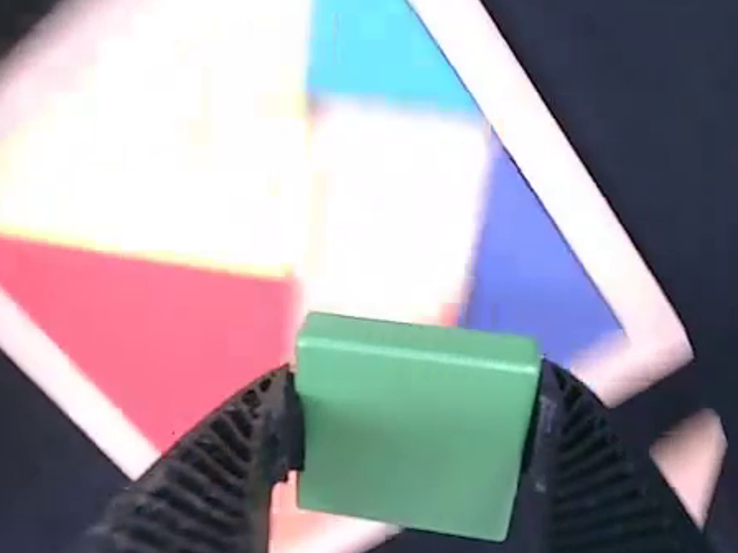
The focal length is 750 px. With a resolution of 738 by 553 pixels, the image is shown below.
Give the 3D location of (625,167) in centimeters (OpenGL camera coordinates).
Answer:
(5.4, 2.3, -15.6)

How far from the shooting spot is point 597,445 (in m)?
0.106

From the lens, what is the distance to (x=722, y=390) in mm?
174

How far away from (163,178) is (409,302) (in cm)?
5.9

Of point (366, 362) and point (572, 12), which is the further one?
point (572, 12)

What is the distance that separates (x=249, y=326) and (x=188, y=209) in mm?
28

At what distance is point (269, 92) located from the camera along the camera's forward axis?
15.2 centimetres

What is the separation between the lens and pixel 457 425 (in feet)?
0.404

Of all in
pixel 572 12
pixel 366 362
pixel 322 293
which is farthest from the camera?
pixel 322 293

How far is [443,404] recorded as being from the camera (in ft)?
0.399

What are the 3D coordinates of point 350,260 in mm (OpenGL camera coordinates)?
(-4, 3, -165)

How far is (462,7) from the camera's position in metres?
0.147

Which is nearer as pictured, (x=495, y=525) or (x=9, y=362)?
(x=495, y=525)

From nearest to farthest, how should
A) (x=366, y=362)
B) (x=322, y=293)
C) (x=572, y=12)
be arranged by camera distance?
(x=366, y=362) → (x=572, y=12) → (x=322, y=293)

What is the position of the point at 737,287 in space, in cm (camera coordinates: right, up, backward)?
(8.2, -0.2, -16.5)

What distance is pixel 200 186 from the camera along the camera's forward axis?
158mm

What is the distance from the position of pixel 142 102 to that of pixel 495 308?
0.086 m

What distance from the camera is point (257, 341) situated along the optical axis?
16.7 centimetres

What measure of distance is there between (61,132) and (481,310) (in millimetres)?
95

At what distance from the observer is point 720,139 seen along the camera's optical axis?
15.3 centimetres

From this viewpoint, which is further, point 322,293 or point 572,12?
point 322,293

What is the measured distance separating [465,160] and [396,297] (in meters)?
0.034
